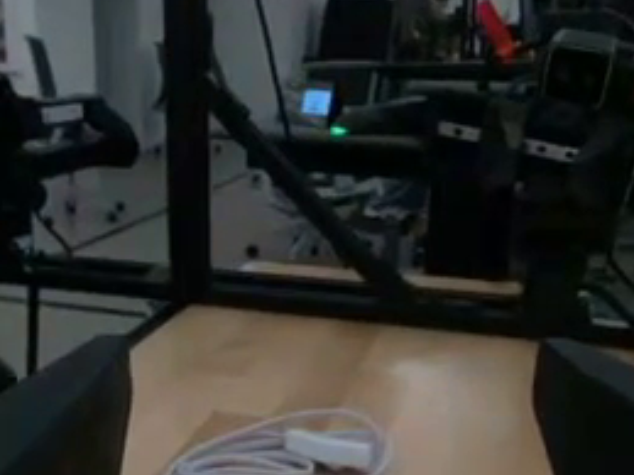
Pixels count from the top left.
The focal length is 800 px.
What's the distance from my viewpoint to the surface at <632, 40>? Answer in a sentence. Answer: It's roughly 60.0 cm from the lens.
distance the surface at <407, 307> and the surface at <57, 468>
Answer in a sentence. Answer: I'd say 70.0 cm.
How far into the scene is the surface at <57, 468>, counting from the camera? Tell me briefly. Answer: Looks like 8.0 cm.
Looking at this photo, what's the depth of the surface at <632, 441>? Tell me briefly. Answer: Approximately 8.8 cm.
